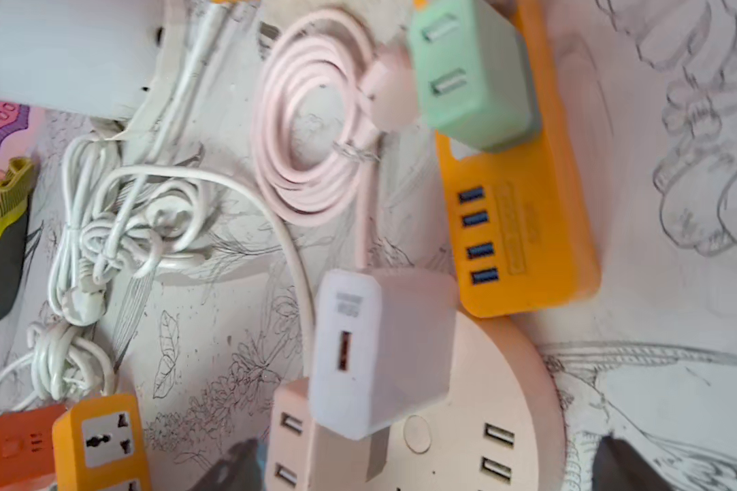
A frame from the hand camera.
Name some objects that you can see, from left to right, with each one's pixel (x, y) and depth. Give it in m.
1. coiled white cable: [109, 228]; 0.395 m
2. coiled white cable: [303, 291]; 0.278 m
3. coiled pink cable: [326, 47]; 0.264 m
4. white usb charger: [382, 355]; 0.153 m

